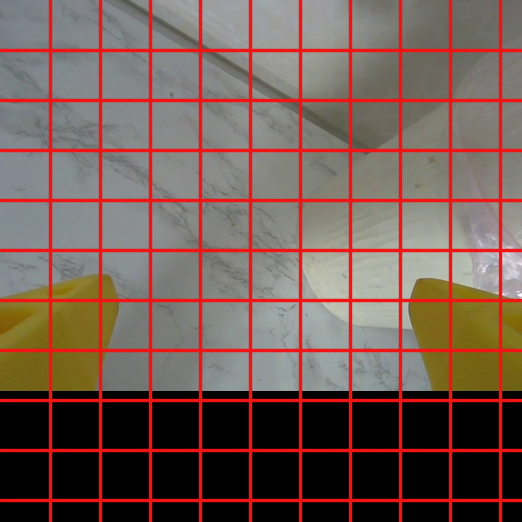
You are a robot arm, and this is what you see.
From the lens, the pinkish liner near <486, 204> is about 8.9 inches away.
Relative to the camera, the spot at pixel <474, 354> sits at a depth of 2.6 inches.
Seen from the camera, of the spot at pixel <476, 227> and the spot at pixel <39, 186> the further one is the spot at pixel <39, 186>.
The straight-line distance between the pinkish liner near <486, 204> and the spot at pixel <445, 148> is 2.4 inches.
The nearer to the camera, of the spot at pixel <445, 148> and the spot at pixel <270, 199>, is the spot at pixel <445, 148>.
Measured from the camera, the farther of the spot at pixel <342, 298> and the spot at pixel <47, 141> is the spot at pixel <342, 298>.
